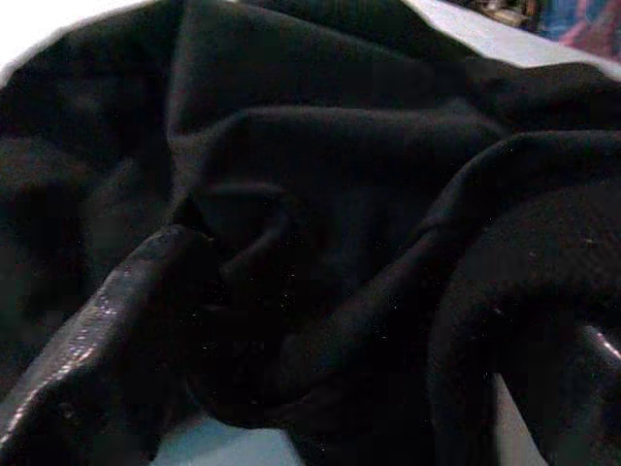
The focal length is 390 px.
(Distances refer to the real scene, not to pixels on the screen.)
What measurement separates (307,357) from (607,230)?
0.060 m

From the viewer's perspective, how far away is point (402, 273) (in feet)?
0.263

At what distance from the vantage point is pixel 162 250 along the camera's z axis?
0.074 metres

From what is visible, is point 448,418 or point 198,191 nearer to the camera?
point 448,418

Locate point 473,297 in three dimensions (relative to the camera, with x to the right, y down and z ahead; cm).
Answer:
(2.7, 1.1, 6.5)

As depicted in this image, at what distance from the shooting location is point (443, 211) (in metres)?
0.080

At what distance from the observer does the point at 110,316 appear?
6.0 cm

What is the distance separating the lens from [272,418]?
85mm

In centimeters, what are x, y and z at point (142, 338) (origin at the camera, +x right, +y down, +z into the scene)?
(-2.6, 1.7, 6.2)

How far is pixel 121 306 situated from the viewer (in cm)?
6.1

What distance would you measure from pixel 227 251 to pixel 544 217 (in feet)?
0.228

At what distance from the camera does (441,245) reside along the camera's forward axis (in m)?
0.078

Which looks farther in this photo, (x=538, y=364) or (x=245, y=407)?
(x=245, y=407)

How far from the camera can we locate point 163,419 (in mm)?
66

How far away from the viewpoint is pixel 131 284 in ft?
0.212

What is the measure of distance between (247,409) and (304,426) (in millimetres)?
13

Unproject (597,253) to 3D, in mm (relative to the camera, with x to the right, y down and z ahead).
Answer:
(40, 3, 55)

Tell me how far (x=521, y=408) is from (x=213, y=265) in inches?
2.57

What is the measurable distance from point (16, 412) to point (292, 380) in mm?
49

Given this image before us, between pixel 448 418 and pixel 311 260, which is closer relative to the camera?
pixel 448 418
